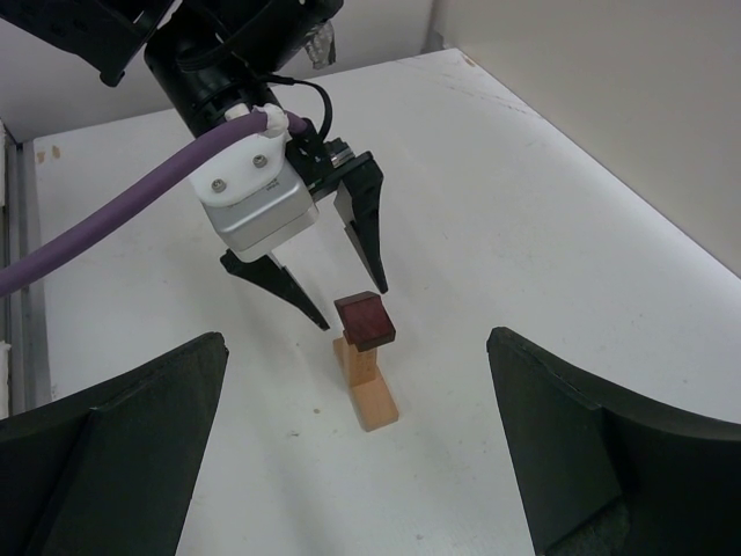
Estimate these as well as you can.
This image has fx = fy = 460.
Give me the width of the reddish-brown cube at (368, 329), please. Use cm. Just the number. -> 3
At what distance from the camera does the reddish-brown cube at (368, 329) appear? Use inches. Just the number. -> 13
